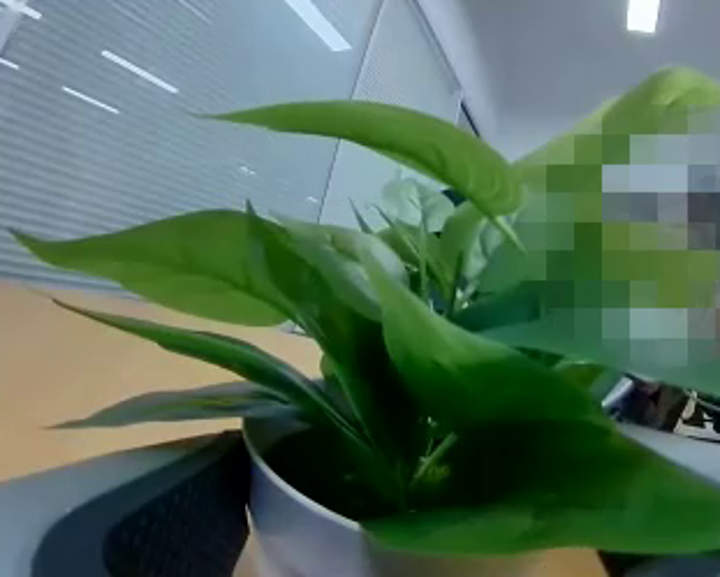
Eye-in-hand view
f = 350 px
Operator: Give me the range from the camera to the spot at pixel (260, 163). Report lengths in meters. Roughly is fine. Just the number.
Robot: 1.08
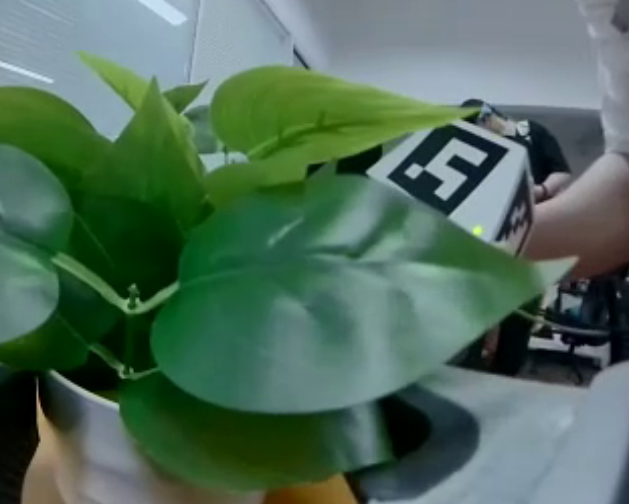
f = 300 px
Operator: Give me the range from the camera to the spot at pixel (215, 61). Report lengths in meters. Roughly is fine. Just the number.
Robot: 1.35
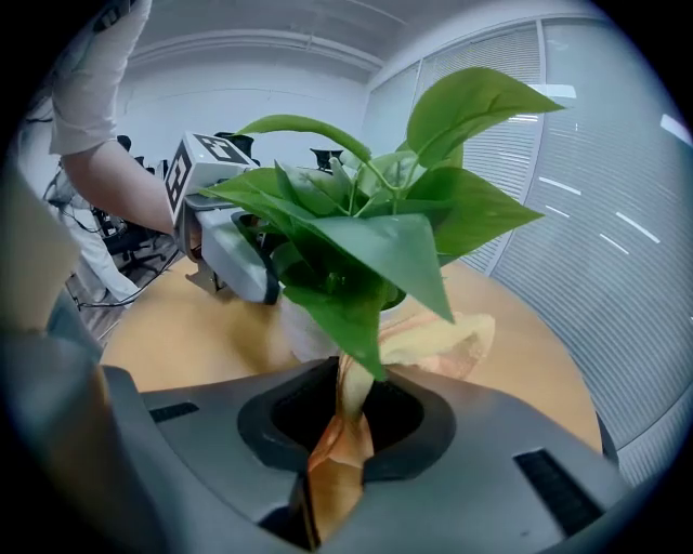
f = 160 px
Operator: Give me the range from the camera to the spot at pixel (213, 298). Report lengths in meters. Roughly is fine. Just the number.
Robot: 0.19
